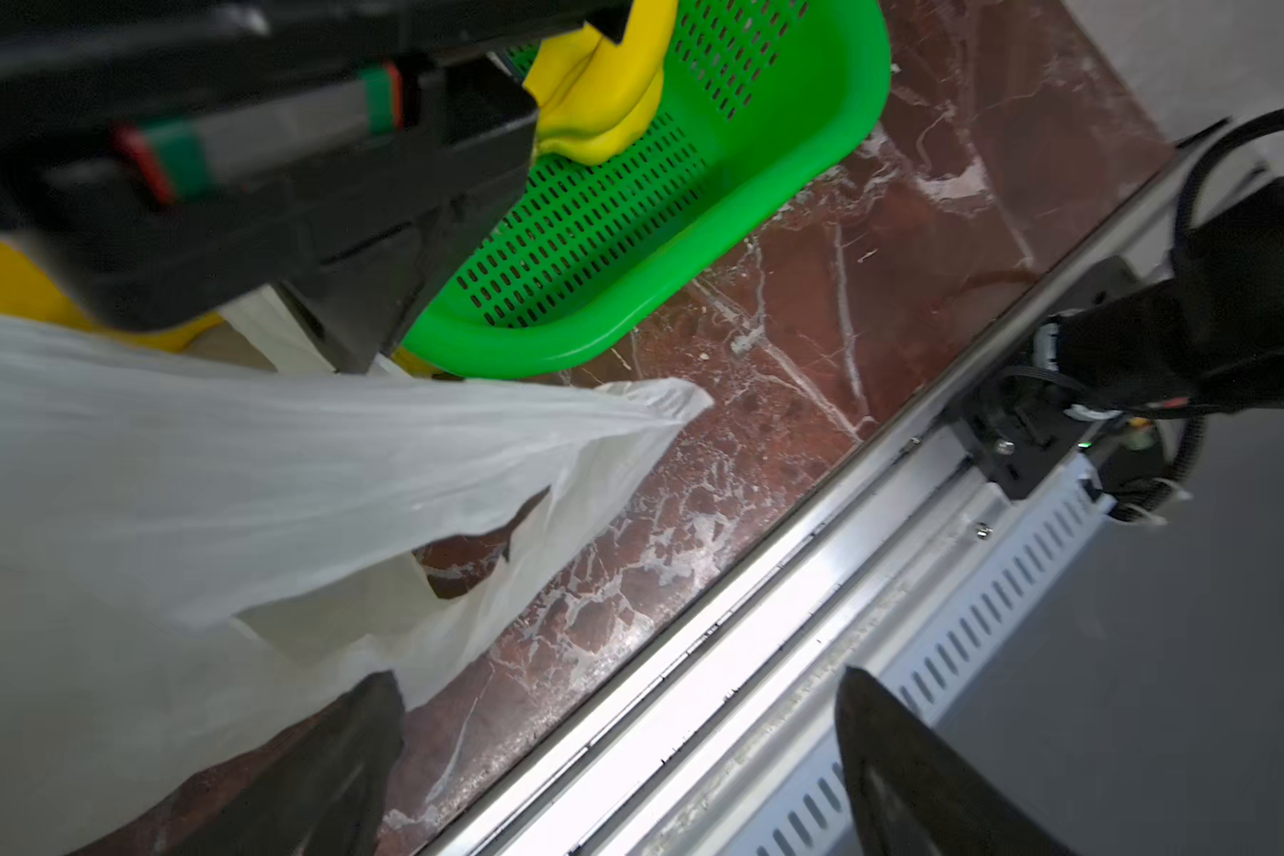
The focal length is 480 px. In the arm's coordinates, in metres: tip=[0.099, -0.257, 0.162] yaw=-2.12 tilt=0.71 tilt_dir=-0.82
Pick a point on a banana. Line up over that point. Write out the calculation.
Banana: at (585, 111)
Going straight down, the gripper lands at: (546, 601)
Gap right in the image ≈ 0.008 m
Gap up in the image ≈ 0.213 m
Image right, in the arm's axes = (cos(yaw), sin(yaw)) = (cos(-2.12), sin(-2.12)) = (-0.522, -0.853)
Image up, in the arm's axes = (-sin(yaw), cos(yaw)) = (0.853, -0.522)
Move = gap right × image right + gap up × image up = 0.008 × (-0.522, -0.853) + 0.213 × (0.853, -0.522) = (0.178, -0.118) m
Target = tip + move = (0.099, -0.257) + (0.178, -0.118) = (0.277, -0.375) m
Distance to move = √(0.178² + (-0.118)²) = 0.214 m
Lined up to begin with (within 0.02 m)? 0.214 ≥ 0.02, so no
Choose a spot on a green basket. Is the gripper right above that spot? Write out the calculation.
Green basket: at (775, 69)
Going straight down, the gripper lands at: (546, 601)
Gap right in the image ≈ 0.111 m
Gap up in the image ≈ 0.258 m
Image right, in the arm's axes = (cos(yaw), sin(yaw)) = (cos(-2.12), sin(-2.12)) = (-0.522, -0.853)
Image up, in the arm's axes = (-sin(yaw), cos(yaw)) = (0.853, -0.522)
Move = gap right × image right + gap up × image up = 0.111 × (-0.522, -0.853) + 0.258 × (0.853, -0.522) = (0.162, -0.229) m
Target = tip + move = (0.099, -0.257) + (0.162, -0.229) = (0.261, -0.486) m
Distance to move = √(0.162² + (-0.229)²) = 0.281 m
Lined up (within 0.02 m)? 0.281 ≥ 0.02, so no
